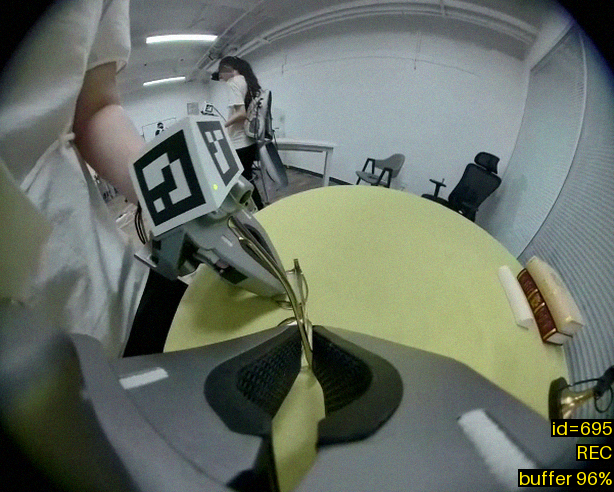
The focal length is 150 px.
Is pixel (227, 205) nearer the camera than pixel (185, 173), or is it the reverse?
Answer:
pixel (185, 173)
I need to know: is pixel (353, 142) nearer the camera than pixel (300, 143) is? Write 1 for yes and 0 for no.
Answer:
0
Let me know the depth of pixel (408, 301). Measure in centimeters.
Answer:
19.4
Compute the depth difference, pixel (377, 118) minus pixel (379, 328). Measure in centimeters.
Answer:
156.8
